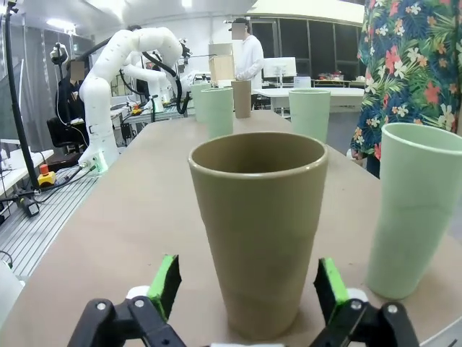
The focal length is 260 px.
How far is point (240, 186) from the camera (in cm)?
12.8
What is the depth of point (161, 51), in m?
1.157
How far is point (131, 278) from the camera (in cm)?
27.8
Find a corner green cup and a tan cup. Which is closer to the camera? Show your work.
Corner green cup: pixel (421, 169), depth ~ 15.1 cm
Tan cup: pixel (258, 181), depth ~ 12.5 cm
Depths: 12.5 < 15.1
Closer to the camera: tan cup
